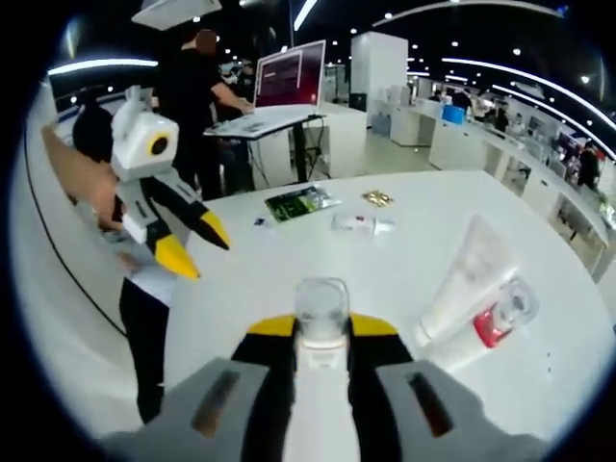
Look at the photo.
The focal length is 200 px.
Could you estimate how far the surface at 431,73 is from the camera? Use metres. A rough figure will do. 3.63 m.
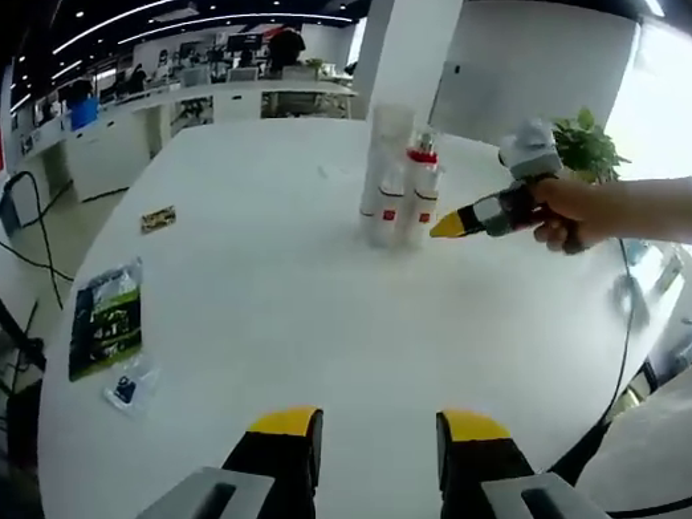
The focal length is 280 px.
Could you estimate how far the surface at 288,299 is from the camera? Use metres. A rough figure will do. 0.29 m.
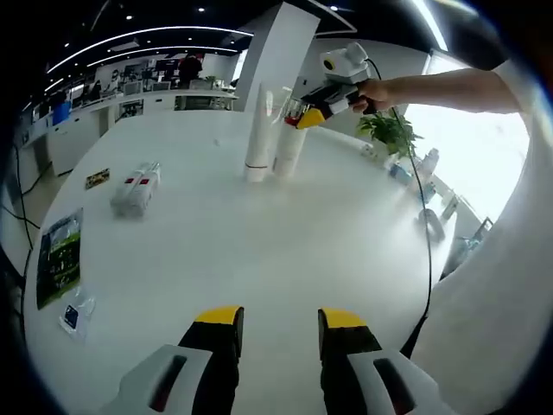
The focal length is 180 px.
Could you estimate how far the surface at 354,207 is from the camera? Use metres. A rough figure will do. 0.39 m.
